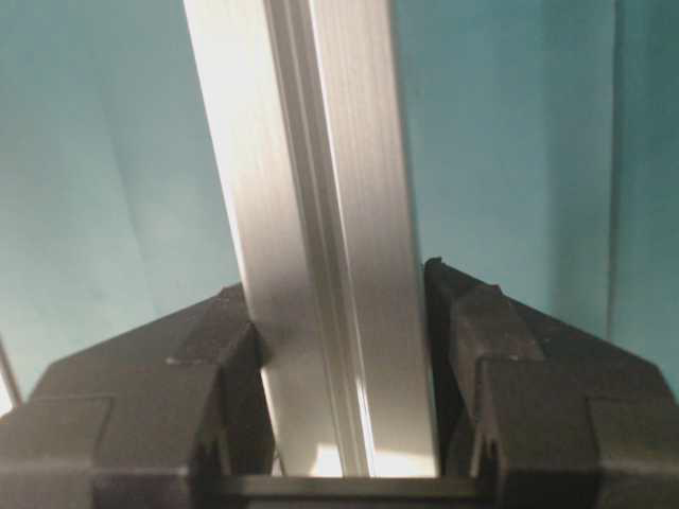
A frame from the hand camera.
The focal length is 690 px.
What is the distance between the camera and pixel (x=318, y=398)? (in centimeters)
12 centimetres

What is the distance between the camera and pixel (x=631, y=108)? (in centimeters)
43 centimetres

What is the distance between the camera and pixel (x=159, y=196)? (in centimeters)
48 centimetres

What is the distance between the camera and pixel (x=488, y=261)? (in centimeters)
48 centimetres

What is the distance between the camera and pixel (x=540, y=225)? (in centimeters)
46 centimetres

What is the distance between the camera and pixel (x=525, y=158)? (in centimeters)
45 centimetres

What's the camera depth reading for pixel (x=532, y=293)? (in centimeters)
48 centimetres

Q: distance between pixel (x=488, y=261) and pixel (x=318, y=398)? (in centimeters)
37 centimetres

